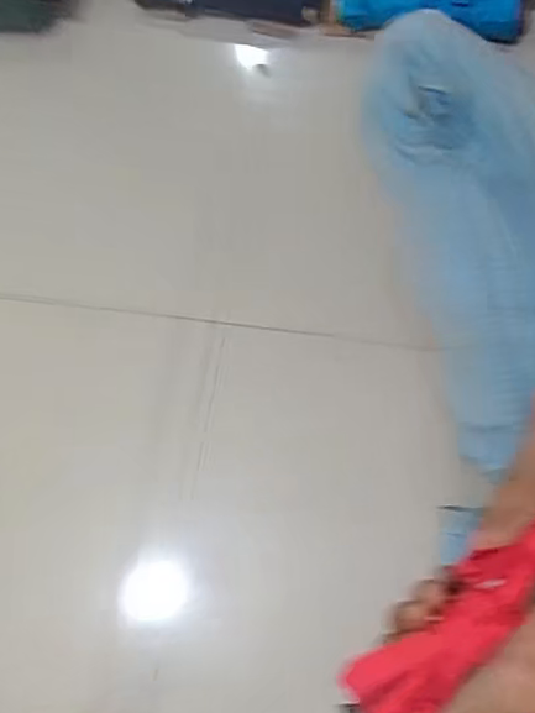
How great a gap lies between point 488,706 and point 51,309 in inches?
19.52

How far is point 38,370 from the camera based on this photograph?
2.172 ft

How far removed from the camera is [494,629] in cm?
35.1

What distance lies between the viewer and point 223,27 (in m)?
0.723

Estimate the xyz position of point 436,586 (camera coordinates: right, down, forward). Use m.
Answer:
(0.096, 0.129, 0.381)

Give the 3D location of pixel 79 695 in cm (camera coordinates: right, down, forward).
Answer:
(-14.5, 26.9, 58.3)

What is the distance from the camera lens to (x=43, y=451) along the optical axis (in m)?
0.652

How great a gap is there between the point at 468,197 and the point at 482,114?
5.8 centimetres

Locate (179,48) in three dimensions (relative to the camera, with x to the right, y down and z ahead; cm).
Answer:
(-8.3, -30.9, 72.8)

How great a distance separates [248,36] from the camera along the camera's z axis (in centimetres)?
72.2

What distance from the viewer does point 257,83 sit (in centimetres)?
73.5

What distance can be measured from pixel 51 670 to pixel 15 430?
0.206m

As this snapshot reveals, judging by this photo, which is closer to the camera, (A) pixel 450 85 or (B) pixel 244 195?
(A) pixel 450 85

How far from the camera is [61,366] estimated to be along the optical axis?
65.2 cm

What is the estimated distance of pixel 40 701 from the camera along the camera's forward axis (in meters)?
0.592

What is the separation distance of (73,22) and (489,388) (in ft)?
1.863

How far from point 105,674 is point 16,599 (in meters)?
0.106

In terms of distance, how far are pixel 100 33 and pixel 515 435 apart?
1.891 feet

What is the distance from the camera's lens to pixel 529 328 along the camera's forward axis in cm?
47.6

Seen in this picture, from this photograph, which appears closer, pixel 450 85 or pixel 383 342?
pixel 450 85
